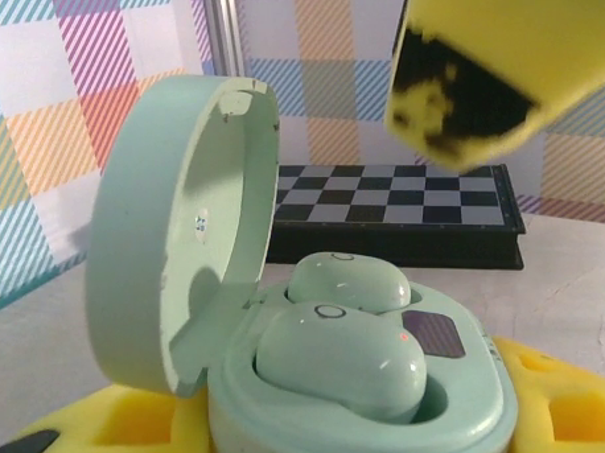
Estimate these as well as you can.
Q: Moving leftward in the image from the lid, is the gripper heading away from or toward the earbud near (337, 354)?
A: away from
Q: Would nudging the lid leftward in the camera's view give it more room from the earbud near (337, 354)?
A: yes
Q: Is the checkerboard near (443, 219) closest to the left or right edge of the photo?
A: right
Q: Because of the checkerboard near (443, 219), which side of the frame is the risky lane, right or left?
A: right
